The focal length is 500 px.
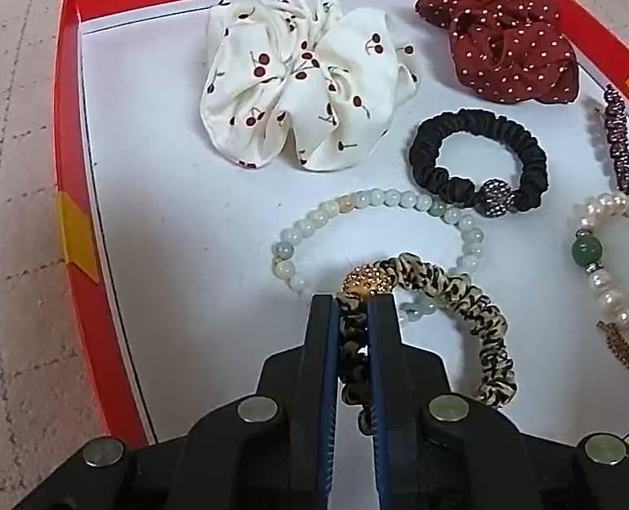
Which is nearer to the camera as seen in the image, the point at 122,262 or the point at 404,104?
the point at 122,262

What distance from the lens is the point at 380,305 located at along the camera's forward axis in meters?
0.12

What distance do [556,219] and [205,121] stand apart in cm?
13.6

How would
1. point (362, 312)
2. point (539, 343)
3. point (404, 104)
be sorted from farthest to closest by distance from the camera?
point (404, 104)
point (539, 343)
point (362, 312)

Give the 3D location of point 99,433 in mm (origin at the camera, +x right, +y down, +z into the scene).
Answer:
(-63, 54, 131)

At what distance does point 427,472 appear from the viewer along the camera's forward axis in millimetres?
74

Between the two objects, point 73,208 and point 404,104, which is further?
point 404,104

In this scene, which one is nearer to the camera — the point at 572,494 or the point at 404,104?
the point at 572,494

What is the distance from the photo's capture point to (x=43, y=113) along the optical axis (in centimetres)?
19.2

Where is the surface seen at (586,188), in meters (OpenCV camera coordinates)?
(0.113, -0.025, 0.187)

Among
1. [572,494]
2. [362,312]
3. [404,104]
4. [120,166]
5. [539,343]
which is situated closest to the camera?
[572,494]

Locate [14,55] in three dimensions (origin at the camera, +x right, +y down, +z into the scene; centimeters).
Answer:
(-15.8, -9.6, 21.1)

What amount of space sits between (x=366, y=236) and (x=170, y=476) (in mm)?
108

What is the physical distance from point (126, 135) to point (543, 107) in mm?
185

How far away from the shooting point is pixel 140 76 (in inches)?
7.73

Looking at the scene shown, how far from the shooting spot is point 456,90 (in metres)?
0.21

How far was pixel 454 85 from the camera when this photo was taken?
21.1 centimetres

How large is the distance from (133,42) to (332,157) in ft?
0.38

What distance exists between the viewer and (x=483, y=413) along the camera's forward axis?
0.08 metres

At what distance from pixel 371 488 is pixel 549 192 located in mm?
131

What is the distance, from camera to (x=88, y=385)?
0.14 m

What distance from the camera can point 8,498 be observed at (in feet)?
0.38

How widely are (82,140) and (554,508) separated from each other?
182mm
